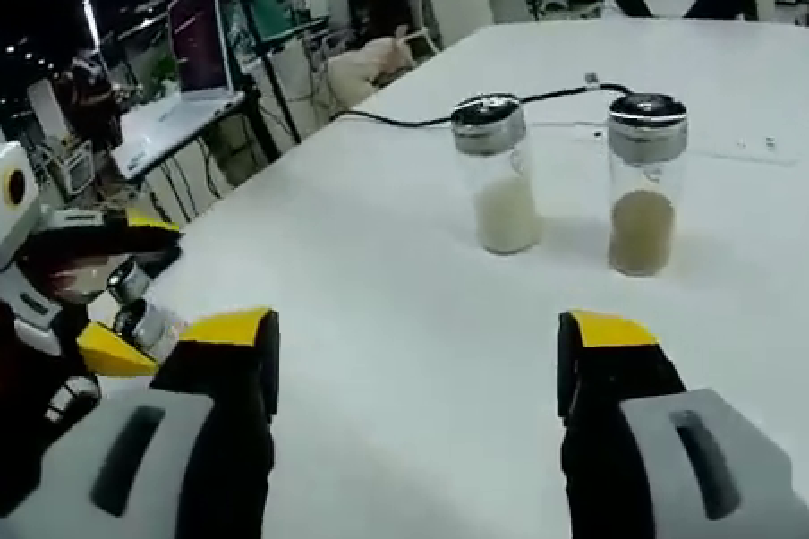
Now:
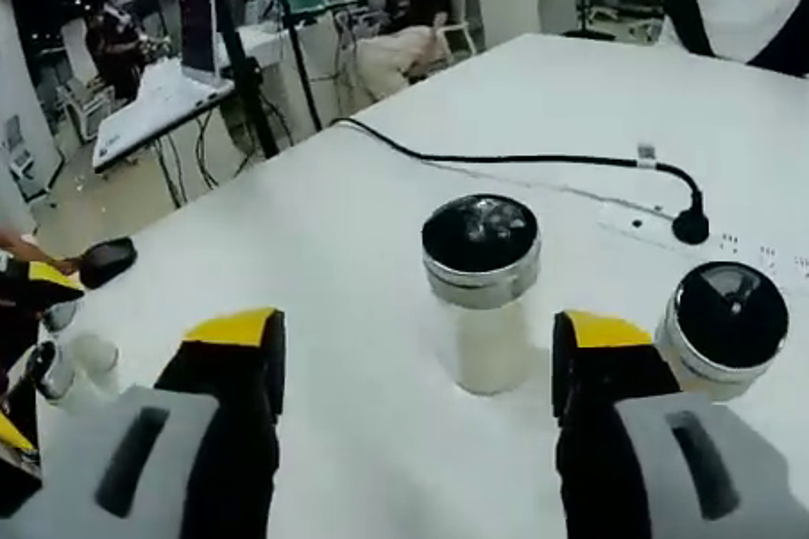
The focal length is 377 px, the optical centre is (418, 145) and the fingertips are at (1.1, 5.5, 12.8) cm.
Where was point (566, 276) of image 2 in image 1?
[551, 185]
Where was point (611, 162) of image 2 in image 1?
[566, 92]
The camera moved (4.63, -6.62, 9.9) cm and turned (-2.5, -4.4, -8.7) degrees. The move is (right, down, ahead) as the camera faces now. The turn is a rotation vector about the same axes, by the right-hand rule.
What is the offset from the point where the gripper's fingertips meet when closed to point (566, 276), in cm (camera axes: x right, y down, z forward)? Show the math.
In image 1: (551, 185)
Lens distortion: too large to triangulate
Depth ≈ 27.2 cm
Right of the camera ≈ 11.8 cm
Down from the camera ≈ 10.5 cm
Offset = (right, down, depth) − fingertips = (11.8, 10.5, 27.2) − (1.1, 5.5, 12.8) = (10.7, 5.0, 14.4) cm
Is that point where the fingertips would close? no
